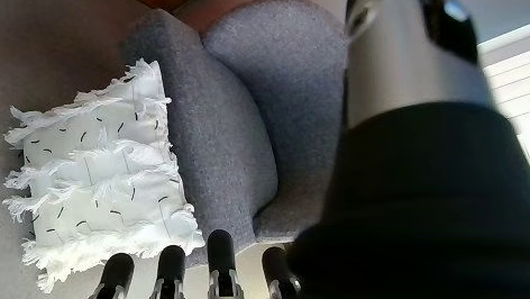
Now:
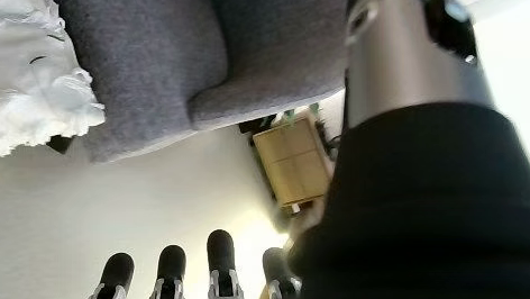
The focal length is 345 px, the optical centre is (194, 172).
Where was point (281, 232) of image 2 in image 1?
out of view
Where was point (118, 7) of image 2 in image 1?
[213, 153]
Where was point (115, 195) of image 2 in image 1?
hidden
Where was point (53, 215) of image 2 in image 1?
out of view
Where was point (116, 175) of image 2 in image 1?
hidden
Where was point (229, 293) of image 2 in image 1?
on the gripper
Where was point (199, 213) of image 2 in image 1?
out of view
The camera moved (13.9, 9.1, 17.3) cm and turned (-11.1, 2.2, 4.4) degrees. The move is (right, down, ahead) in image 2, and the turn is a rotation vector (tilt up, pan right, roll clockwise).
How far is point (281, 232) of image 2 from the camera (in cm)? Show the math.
In image 1: out of view, so can't triangulate
Estimated depth ~ 208.6 cm
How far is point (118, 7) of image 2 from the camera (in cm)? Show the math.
In image 1: (213, 153)
Lens distortion: small
With the camera's turn undone = (213, 153) rotated by (11.1, -2.2, -4.4) degrees = (196, 84)
Shift in x = 196 - 118 = 78 px
Pixels from centre = 196 - 194 = 2 px
Depth = (focal length * move right - pixels from centre * move ahead) / shift = (345 * 13.9 - 2 * 17.3) / 78 = (4795.5 - 34.6) / 78 = 4760.9 / 78 = 61.0 cm
